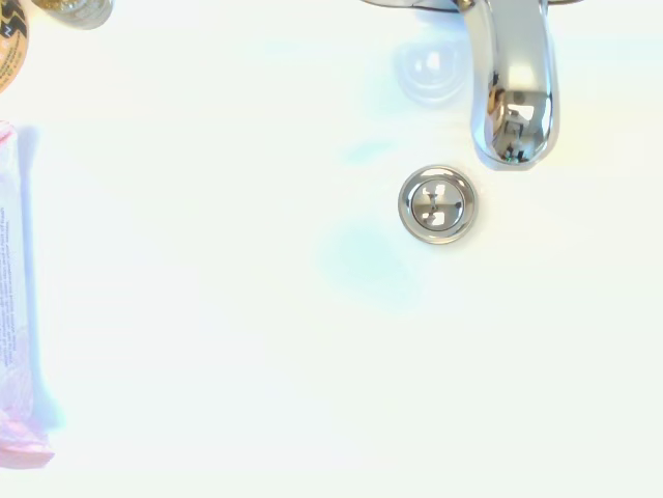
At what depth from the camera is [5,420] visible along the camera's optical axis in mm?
484

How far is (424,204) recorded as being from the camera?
0.48m

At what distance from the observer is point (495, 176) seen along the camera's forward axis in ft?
1.61

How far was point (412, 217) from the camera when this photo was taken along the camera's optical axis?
0.48m

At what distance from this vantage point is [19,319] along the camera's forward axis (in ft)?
1.64

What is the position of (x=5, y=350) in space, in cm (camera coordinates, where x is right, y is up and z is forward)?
(-26.1, -7.6, 48.9)

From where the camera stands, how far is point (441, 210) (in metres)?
0.48

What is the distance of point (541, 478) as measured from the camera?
0.47 m

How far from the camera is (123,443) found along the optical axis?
493 mm

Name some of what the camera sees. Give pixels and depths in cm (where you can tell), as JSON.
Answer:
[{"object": "spout", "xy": [513, 99]}, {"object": "drain", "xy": [438, 204], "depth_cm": 48.3}]
